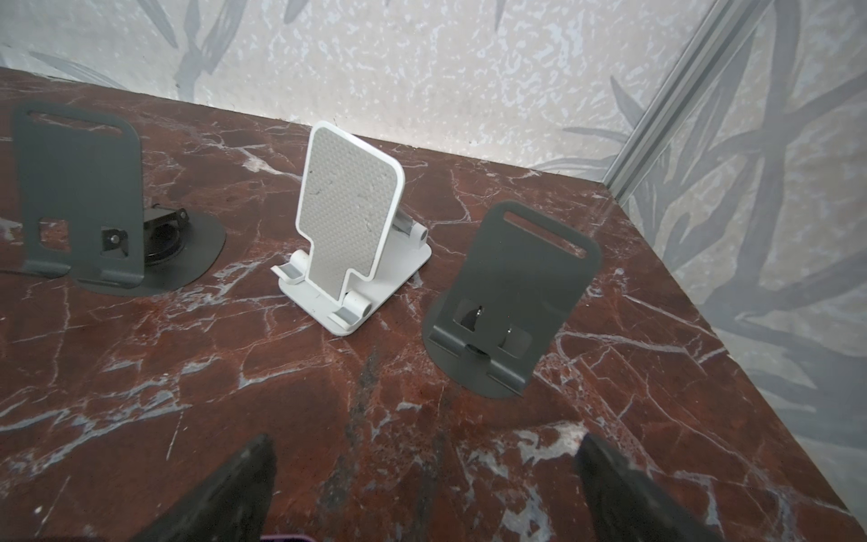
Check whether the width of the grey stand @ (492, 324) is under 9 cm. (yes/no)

Yes.

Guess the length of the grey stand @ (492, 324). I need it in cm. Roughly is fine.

Maybe 11 cm.

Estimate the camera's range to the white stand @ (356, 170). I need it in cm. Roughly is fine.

Approximately 16 cm.

